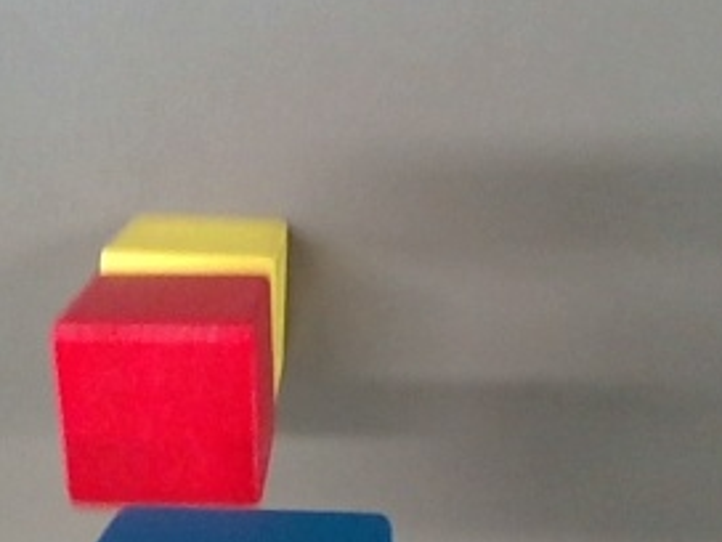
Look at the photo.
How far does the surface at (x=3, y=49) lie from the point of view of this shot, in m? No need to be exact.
Approximately 0.31 metres.
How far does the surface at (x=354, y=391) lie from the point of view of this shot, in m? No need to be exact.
Approximately 0.34 metres.
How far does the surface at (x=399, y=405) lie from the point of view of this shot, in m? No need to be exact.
Approximately 0.34 metres.
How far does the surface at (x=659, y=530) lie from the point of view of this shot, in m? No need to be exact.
Approximately 0.36 metres.
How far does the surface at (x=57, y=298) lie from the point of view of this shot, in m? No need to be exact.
Approximately 0.33 metres.
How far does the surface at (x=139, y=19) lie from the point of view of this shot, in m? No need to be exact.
Approximately 0.31 metres.
